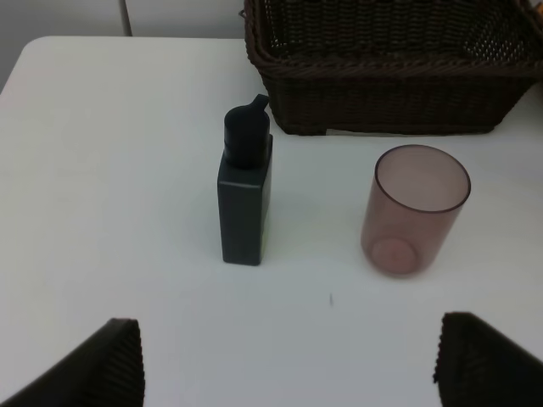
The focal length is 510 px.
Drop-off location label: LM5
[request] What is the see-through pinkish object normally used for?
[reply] Holding drinks
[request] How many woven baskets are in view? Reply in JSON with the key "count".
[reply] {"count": 1}
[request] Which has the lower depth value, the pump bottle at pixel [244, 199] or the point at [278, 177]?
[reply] The pump bottle at pixel [244, 199].
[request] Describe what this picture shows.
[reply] A white table holds a black pump-style bottle, a see-through pinkish cup and a dark woven basket, with two dark gripper tips at the bottom edge.
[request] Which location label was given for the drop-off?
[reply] The drop-off location label is LM5.
